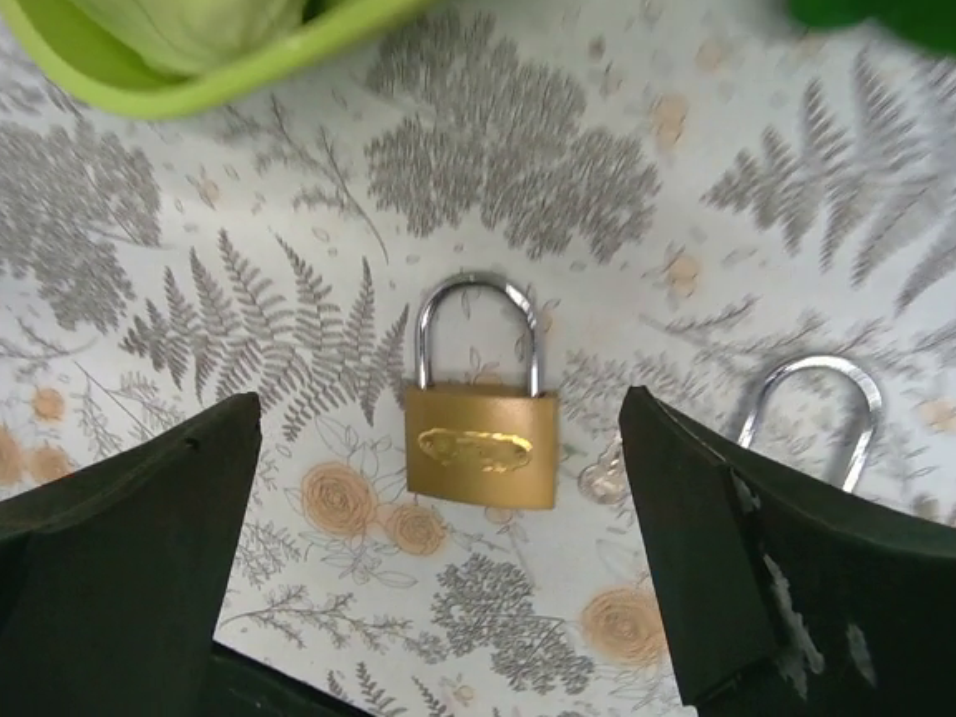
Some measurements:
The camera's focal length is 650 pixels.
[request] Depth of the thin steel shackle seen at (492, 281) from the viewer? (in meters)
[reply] 0.274 m
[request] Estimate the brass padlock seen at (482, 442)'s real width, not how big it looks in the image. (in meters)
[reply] 0.057 m
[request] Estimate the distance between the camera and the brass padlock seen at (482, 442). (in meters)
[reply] 0.275 m
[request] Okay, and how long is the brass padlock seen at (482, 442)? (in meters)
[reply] 0.099 m
